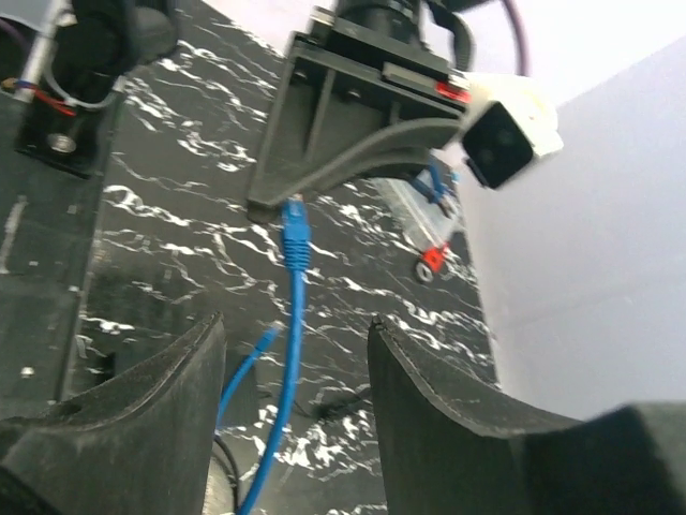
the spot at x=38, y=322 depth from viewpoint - 352 millimeters
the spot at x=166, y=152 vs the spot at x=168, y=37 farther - The spot at x=166, y=152
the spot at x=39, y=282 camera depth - 364 millimeters
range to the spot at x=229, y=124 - 598 millimeters
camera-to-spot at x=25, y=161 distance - 389 millimeters
